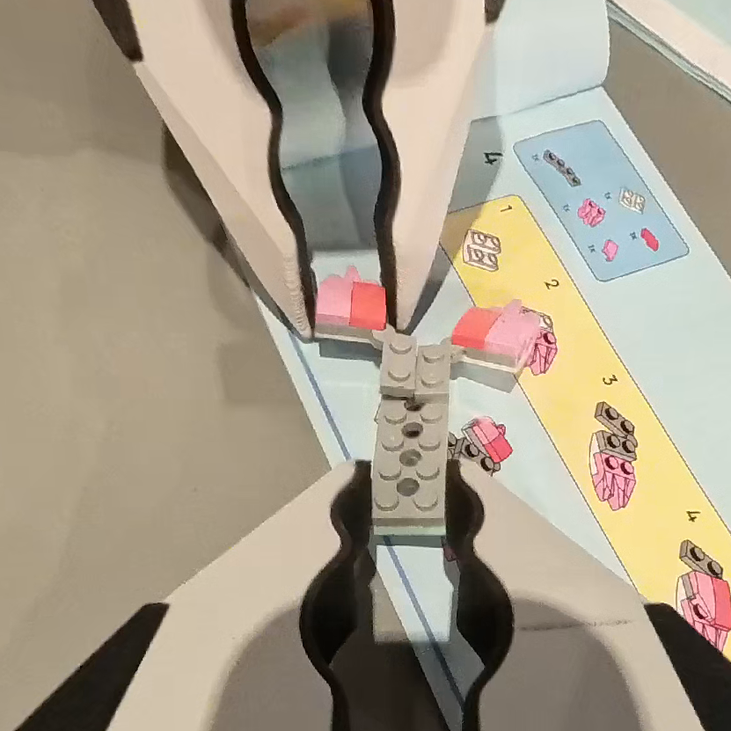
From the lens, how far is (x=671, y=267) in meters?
0.206

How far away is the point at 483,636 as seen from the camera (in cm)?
9.8

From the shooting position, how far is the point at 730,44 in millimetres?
261

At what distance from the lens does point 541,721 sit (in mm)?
70

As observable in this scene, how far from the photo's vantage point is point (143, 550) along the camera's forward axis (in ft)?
0.508

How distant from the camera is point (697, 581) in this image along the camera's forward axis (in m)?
0.153

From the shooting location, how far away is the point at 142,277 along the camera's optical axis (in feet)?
0.650

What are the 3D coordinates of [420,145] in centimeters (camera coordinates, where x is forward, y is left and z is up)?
(16.1, -1.2, 4.2)

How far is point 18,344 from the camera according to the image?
0.185 meters

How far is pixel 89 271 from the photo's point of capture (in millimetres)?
199

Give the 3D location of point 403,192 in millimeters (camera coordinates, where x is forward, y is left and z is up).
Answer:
(163, -9, 34)
